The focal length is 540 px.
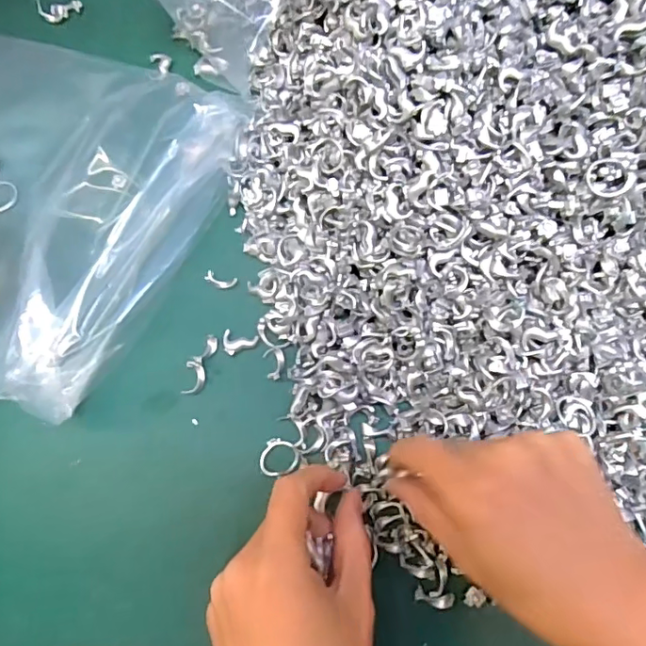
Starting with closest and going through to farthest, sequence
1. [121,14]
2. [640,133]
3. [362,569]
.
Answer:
[362,569], [640,133], [121,14]

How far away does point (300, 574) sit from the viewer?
8.37 inches

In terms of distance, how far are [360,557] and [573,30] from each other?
285mm

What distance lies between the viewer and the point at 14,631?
0.27 m

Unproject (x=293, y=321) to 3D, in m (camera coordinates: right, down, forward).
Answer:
(-0.017, -0.001, 0.306)

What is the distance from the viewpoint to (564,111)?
0.28 meters

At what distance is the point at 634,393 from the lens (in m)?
0.29

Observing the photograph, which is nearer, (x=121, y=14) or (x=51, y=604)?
(x=51, y=604)

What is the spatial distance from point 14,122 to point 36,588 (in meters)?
0.28

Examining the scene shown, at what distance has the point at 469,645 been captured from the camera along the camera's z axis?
10.58 inches

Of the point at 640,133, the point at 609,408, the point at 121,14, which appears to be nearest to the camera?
the point at 640,133

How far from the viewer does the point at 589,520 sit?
0.698 feet

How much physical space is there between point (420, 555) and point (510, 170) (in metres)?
0.20

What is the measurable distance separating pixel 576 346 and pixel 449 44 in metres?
0.17

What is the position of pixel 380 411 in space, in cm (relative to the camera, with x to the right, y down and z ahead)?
(3.2, 4.9, 30.1)

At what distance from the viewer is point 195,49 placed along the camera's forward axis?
36.2cm

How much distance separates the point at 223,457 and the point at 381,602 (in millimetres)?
110

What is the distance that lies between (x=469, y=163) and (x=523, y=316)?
83 millimetres

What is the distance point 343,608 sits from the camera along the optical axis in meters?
0.22

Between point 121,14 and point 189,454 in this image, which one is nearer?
point 189,454

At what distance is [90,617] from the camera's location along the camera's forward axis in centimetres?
27.2

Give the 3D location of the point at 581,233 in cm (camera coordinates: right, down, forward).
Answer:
(13.0, -4.5, 27.4)

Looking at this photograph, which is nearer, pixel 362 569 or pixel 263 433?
pixel 362 569
